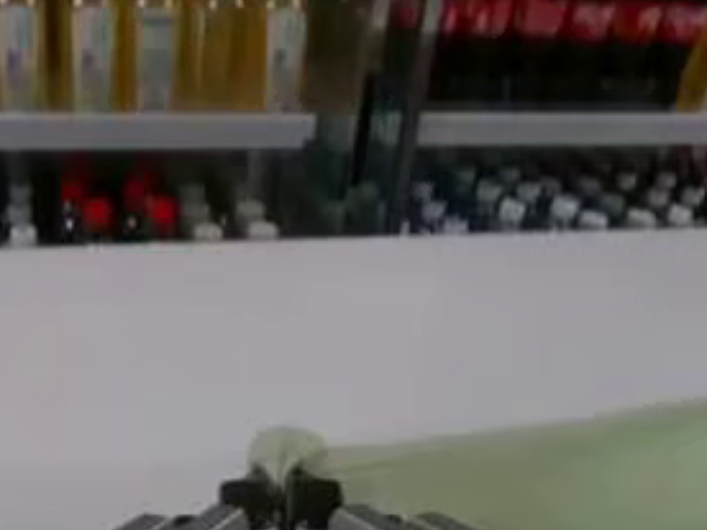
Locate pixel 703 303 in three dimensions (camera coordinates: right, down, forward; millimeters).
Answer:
(201, 23, 528)

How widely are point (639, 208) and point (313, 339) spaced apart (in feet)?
3.36

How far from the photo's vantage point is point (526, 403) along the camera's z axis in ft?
1.32

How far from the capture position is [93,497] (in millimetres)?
297

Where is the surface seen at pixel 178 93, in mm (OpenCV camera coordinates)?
(-198, -192, 935)

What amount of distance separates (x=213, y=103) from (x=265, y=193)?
210 millimetres

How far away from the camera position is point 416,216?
121.7 cm

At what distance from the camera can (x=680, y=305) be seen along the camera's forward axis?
519mm

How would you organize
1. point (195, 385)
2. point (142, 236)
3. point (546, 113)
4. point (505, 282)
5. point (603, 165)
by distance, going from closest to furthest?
point (195, 385) → point (505, 282) → point (142, 236) → point (546, 113) → point (603, 165)

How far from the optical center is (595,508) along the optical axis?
34.1 centimetres

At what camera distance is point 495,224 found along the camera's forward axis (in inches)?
46.78

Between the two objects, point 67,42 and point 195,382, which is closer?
point 195,382

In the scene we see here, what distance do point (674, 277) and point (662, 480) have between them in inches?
8.65

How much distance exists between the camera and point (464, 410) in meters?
0.39

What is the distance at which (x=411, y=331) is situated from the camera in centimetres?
44.3

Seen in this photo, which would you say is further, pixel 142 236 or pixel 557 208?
pixel 557 208

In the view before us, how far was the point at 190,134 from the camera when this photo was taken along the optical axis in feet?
3.05

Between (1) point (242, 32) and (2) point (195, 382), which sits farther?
(1) point (242, 32)

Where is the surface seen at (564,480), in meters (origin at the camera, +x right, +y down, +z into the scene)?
(0.083, 0.087, 0.354)

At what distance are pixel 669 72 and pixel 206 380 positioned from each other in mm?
991

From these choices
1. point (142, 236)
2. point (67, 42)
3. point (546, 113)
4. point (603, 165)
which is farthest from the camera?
point (603, 165)

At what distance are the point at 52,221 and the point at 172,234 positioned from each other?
0.485 feet

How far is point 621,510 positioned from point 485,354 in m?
0.11
